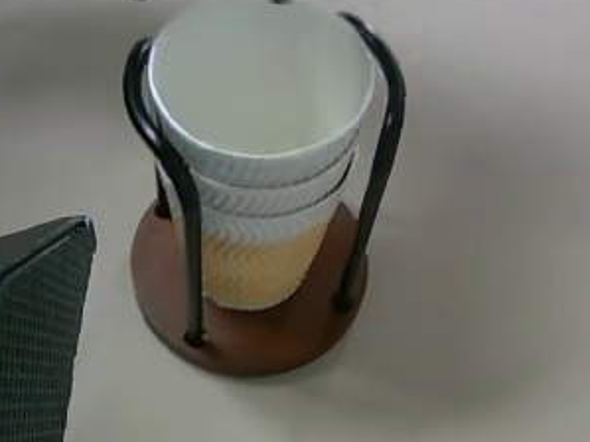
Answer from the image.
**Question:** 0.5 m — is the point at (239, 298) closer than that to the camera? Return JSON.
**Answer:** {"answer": true}

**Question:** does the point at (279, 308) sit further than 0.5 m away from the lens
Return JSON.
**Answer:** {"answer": false}

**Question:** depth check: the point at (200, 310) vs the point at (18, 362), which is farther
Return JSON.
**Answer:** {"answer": "point at (200, 310)"}

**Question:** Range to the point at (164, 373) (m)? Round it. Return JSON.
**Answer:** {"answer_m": 0.32}

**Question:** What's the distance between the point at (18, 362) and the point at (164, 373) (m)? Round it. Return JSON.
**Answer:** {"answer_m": 0.25}

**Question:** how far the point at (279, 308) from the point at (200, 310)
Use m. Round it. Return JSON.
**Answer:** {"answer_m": 0.05}

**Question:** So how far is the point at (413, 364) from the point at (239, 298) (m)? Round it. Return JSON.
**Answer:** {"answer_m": 0.08}

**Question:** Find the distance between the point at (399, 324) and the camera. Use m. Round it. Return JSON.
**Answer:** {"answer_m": 0.34}

